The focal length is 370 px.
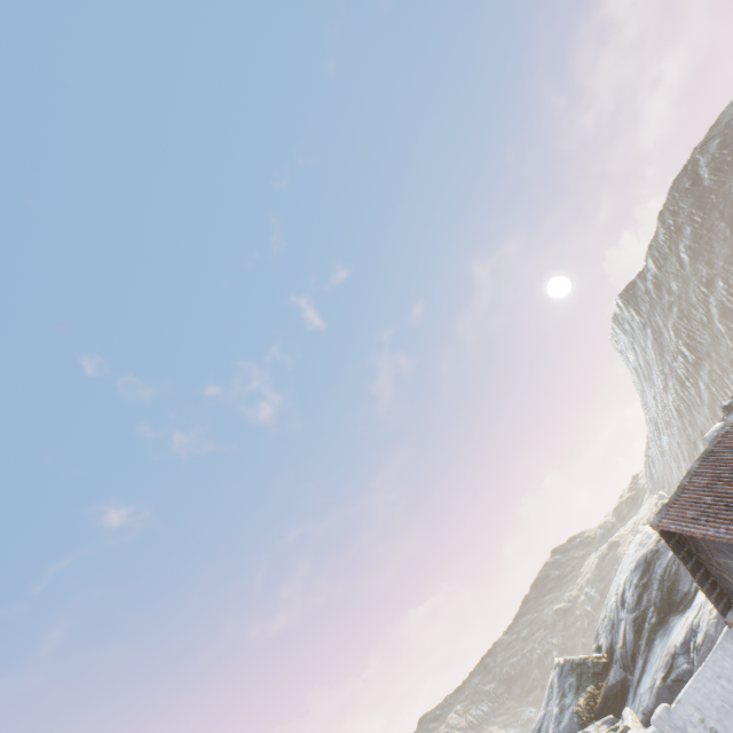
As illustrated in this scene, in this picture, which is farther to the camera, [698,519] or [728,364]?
[728,364]

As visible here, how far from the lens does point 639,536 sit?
95.6ft

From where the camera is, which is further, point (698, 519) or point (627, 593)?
point (627, 593)

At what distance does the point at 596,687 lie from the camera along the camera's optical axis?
24312 millimetres

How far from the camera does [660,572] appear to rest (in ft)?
79.8

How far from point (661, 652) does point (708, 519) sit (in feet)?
50.5

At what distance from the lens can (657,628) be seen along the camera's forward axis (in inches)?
893

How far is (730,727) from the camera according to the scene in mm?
11500

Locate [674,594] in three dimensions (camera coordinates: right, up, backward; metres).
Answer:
(19.36, -14.39, -23.08)

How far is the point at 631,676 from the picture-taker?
23000 mm

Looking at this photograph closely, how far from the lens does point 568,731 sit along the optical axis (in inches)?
861

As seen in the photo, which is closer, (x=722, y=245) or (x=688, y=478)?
(x=688, y=478)

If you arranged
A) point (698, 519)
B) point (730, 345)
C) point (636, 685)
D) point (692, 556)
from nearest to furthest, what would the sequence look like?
point (698, 519) < point (692, 556) < point (636, 685) < point (730, 345)

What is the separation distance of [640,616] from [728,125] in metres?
106

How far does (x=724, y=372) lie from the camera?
77.2 m

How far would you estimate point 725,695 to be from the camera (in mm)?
11914

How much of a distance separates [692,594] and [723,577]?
13272 mm

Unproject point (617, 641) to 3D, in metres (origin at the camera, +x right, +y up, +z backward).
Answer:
(17.48, -19.15, -25.48)

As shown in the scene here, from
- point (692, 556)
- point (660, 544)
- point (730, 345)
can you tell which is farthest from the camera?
point (730, 345)

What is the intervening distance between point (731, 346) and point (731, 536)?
302ft

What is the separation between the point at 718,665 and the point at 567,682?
1678cm

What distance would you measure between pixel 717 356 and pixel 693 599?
82643mm

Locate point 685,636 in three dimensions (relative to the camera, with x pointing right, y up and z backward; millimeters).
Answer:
(16427, -13891, -18875)
